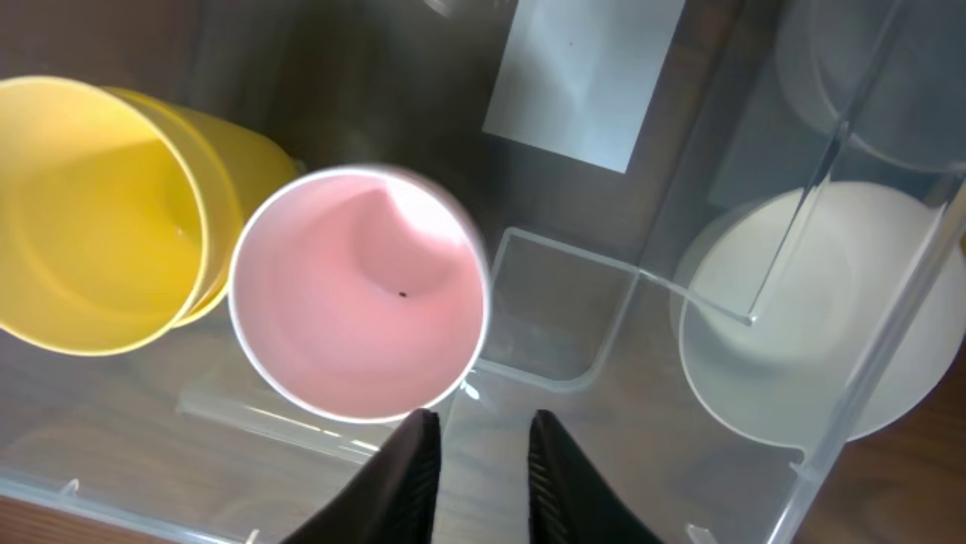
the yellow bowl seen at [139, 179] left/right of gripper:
left
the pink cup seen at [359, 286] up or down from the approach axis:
down
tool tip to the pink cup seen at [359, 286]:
129 millimeters
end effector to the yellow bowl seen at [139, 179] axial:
112 millimeters
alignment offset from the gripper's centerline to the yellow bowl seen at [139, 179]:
left 131 millimeters, up 25 millimeters
